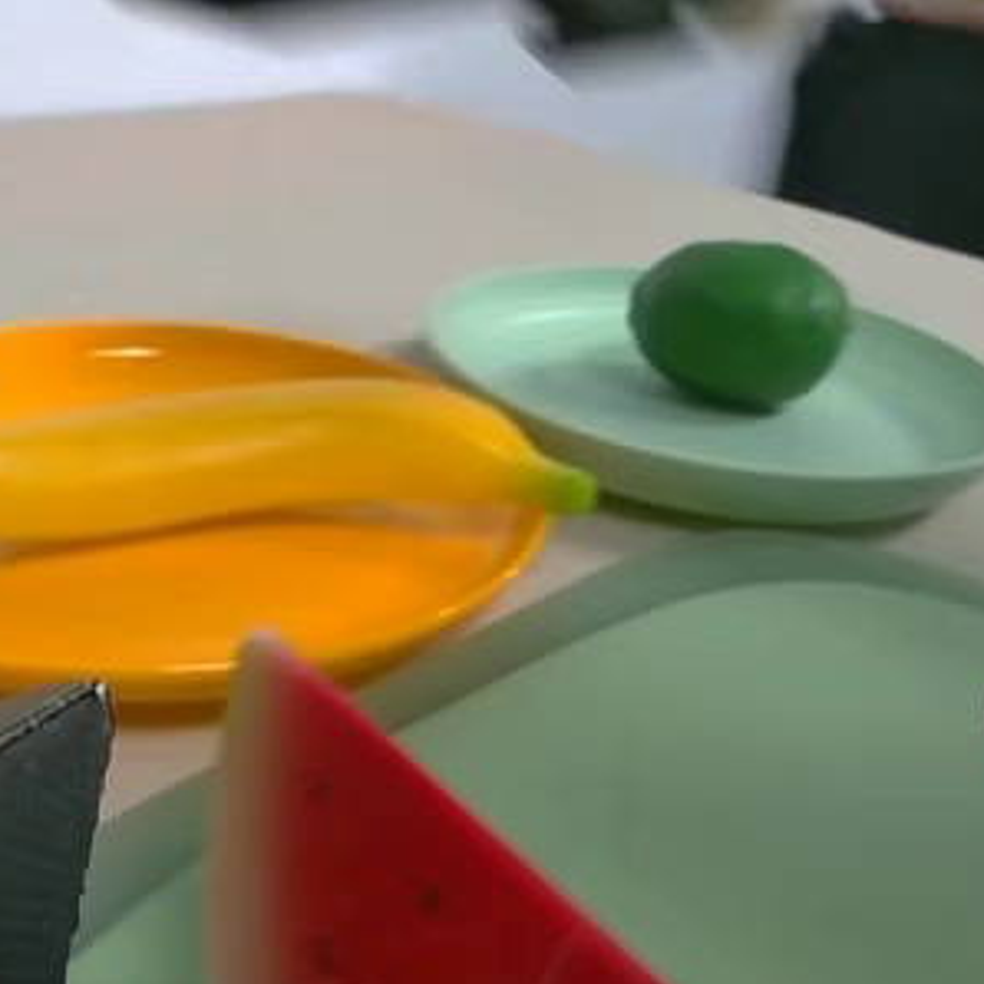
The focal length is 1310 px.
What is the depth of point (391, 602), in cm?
30.8
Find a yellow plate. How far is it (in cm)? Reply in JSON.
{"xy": [146, 589], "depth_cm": 30.4}
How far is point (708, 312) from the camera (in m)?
0.406
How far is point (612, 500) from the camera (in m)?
0.366
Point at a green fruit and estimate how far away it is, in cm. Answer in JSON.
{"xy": [738, 321], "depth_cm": 40.3}
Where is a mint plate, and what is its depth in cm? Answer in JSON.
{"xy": [936, 421], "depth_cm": 42.7}
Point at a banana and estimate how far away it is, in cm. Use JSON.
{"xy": [226, 450], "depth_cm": 31.4}
